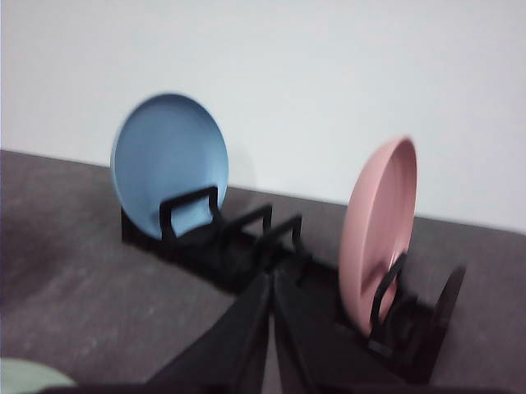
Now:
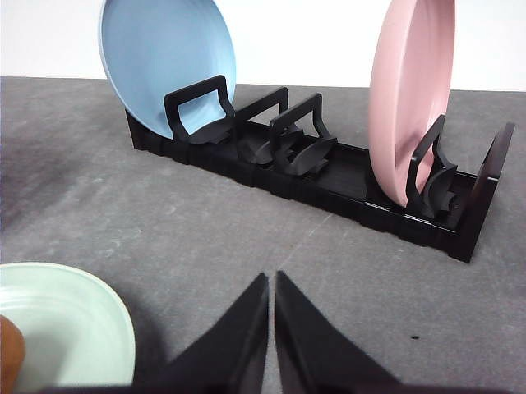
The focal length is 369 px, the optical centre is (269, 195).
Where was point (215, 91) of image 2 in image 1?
[206, 196]
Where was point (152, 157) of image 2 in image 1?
[137, 252]
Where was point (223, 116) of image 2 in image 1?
[210, 219]
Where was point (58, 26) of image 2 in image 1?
[69, 115]
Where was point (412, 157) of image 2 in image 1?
[376, 294]
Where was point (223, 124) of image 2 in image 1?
[209, 229]
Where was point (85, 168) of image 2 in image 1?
[72, 258]
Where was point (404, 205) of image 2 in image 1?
[367, 336]
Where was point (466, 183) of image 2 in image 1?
[424, 313]
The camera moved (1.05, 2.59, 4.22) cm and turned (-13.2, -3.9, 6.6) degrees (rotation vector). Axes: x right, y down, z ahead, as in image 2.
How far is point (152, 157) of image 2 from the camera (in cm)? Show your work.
Match in image 1: (137, 252)
Lens distortion: small
Without the rotation = (137, 252) rotated by (13.2, 3.9, -6.6) degrees = (169, 179)
Disparity in y = 179 − 157 = 22 px
Pixels from centre = 179 − 195 = -16 px
Depth = (focal length × move down − pixels from centre × move ahead) / disparity = (369 × 2.59 − (-16) × 4.22) / 22 = (955.71 − (-67.52)) / 22 = 1023.23 / 22 = 46.5 cm
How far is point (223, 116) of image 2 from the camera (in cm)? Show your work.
Match in image 1: (210, 219)
Lens distortion: small
Without the rotation = (210, 219) rotated by (13.2, 3.9, -6.6) degrees = (233, 139)
Disparity in y = 139 − 116 = 23 px
Pixels from centre = 139 − 195 = -56 px
Depth = (focal length × move down − pixels from centre × move ahead) / disparity = (369 × 2.59 − (-56) × 4.22) / 23 = (955.71 − (-236.32)) / 23 = 1192.03 / 23 = 51.8 cm
